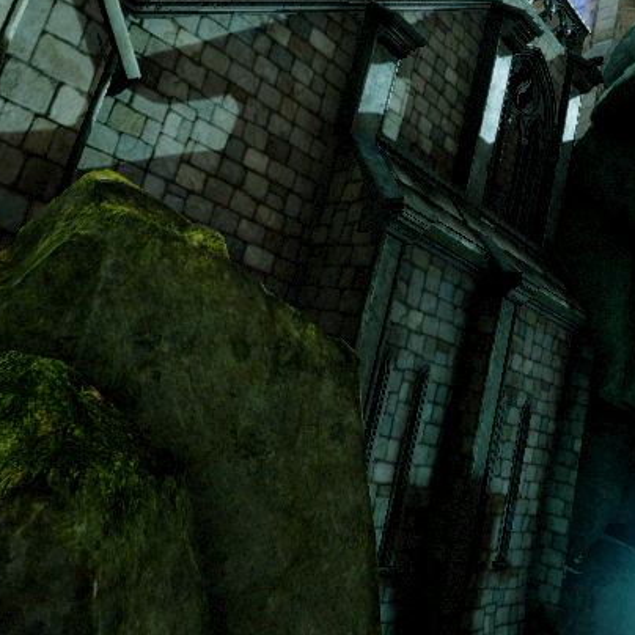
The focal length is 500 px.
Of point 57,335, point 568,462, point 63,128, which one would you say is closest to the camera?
point 57,335

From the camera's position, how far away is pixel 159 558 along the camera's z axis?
1.82 meters

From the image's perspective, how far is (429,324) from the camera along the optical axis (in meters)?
8.32

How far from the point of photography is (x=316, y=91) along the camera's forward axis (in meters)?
7.63

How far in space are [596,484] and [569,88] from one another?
941 centimetres

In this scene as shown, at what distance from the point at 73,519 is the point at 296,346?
160 centimetres

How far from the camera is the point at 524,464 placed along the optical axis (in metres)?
10.6

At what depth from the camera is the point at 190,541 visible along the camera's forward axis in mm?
2053

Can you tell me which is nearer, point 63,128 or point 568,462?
point 63,128

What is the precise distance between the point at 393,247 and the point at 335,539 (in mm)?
4737

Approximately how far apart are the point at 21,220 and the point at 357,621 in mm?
4386

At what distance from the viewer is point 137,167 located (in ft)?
19.7

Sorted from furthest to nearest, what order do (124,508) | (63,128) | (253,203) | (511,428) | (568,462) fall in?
(568,462), (511,428), (253,203), (63,128), (124,508)

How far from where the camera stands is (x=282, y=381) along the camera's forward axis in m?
2.75

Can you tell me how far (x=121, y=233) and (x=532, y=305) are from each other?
939cm

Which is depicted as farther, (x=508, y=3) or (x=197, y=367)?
(x=508, y=3)

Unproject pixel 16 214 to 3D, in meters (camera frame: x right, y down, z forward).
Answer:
(-2.89, -1.00, 4.64)

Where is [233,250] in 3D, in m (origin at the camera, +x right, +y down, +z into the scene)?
(-1.19, -0.97, 6.99)

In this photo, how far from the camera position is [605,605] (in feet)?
48.6

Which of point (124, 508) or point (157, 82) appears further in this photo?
point (157, 82)

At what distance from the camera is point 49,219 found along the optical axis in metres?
3.00

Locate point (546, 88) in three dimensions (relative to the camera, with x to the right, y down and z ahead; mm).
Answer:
(5603, -5644, 11931)

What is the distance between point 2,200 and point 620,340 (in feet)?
38.2
